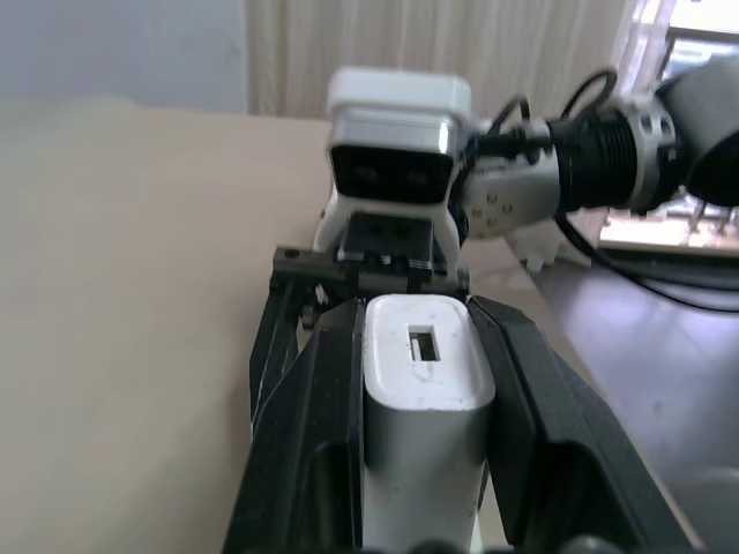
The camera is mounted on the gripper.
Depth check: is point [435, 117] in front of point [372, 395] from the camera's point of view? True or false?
False
